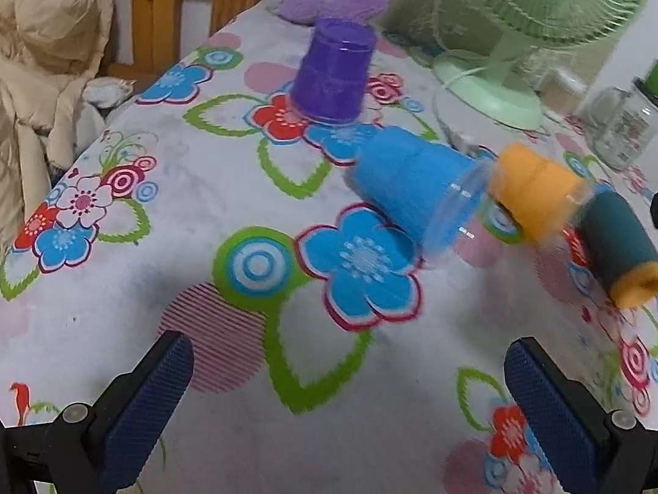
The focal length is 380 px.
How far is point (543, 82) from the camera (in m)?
0.51
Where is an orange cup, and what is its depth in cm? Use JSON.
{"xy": [537, 189], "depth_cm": 26.8}
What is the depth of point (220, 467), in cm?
13.9
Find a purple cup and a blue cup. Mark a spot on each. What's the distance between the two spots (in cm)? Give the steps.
Purple cup: at (333, 74), depth ~ 28.2 cm
Blue cup: at (428, 187), depth ~ 21.2 cm
Offset in the image plane ~ 11.4 cm
Depth offset = 28.2 - 21.2 = 7.0 cm
Total distance = sqrt(offset in the image plane**2 + depth offset**2) = sqrt(11.4**2 + 7.0**2) = 13.4 cm
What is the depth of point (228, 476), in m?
0.14
